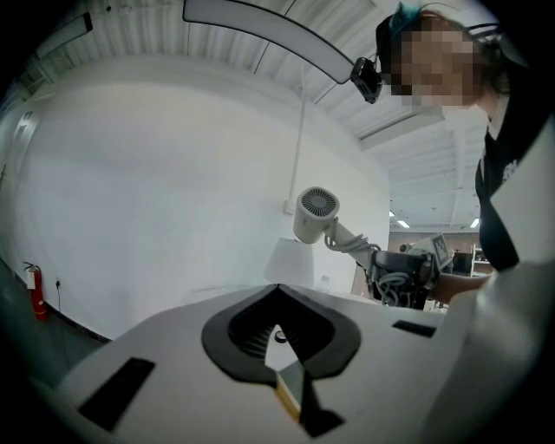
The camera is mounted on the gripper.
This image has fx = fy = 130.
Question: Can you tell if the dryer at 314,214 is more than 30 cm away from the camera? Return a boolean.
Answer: False

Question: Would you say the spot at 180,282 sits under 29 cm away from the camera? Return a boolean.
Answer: False

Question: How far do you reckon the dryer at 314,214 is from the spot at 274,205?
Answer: 72.0 cm.

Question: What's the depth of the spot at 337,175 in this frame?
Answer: 123.8 cm.

